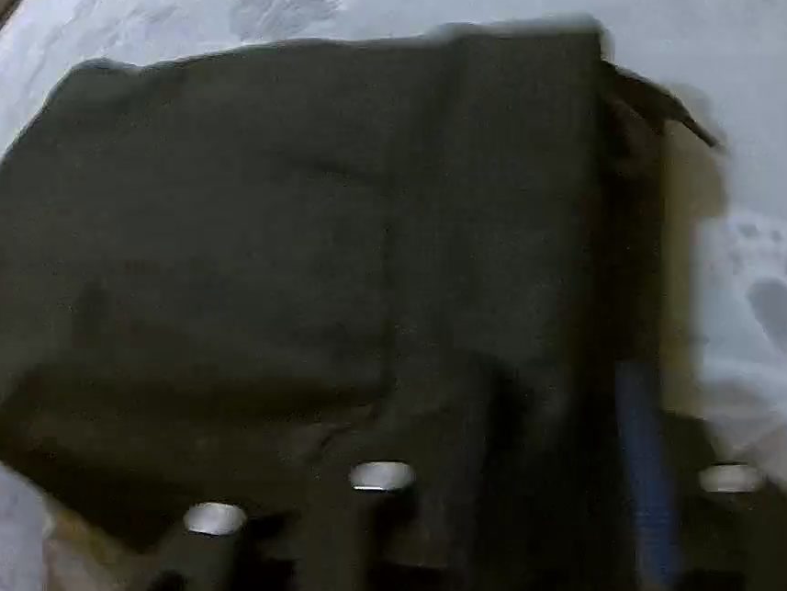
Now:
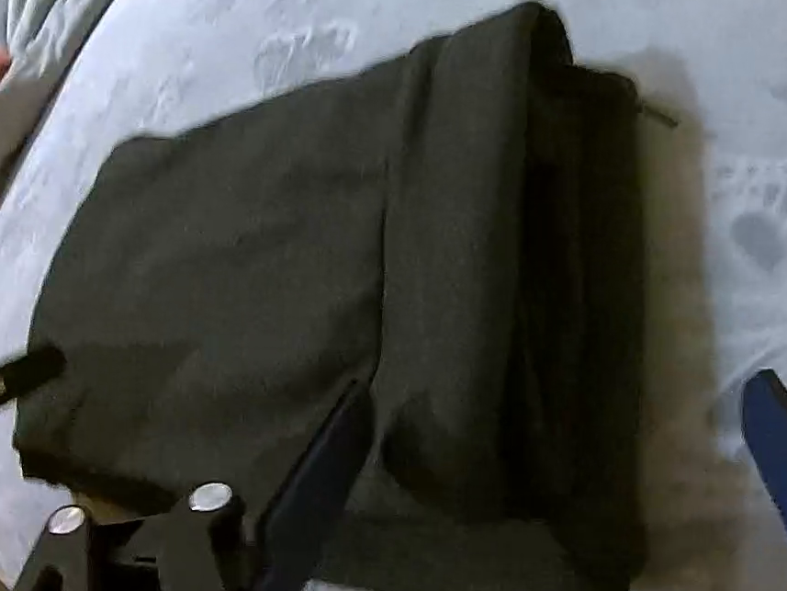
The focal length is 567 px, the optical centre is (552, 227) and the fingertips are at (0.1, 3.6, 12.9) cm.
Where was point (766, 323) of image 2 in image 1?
[775, 398]
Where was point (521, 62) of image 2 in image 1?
[583, 89]
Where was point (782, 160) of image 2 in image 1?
out of view
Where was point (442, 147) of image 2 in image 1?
[482, 154]
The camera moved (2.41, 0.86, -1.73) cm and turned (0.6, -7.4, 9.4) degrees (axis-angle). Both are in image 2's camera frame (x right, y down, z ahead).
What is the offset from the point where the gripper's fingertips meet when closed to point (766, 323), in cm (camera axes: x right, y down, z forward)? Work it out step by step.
Same point in image 1: (775, 398)
Lens distortion: too large to triangulate
Depth by eye ≈ 14.4 cm
Right of the camera ≈ 5.8 cm
Down from the camera ≈ 2.6 cm
From the fingertips = (right, down, depth) - fingertips = (5.8, 2.6, 14.4) - (0.1, 3.6, 12.9) = (5.7, -1.0, 1.5) cm
Would closing now pinch that exact spot? no
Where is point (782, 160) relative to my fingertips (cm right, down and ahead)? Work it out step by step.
Same point in image 1: out of view, so can't triangulate
Depth by eye ≈ 16.7 cm
Right of the camera ≈ 7.2 cm
Down from the camera ≈ -2.1 cm
From the fingertips = (right, down, depth) - fingertips = (7.2, -2.1, 16.7) - (0.1, 3.6, 12.9) = (7.1, -5.7, 3.8) cm
Would closing now pinch that exact spot? no
